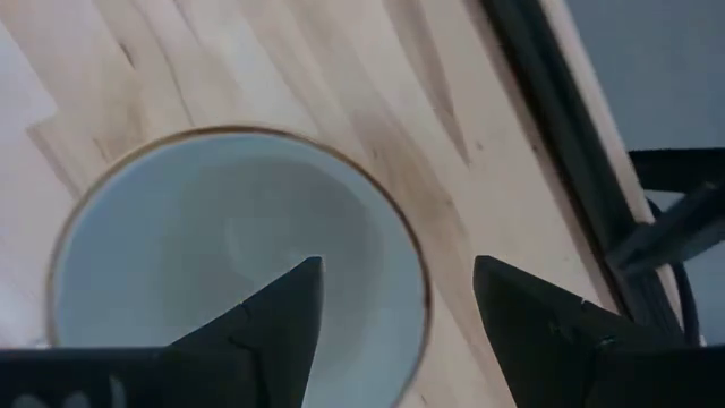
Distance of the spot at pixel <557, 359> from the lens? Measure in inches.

~2.7 inches

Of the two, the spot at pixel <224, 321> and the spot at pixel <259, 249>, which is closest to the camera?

the spot at pixel <224, 321>

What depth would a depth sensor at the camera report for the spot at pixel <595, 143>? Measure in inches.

~8.1 inches

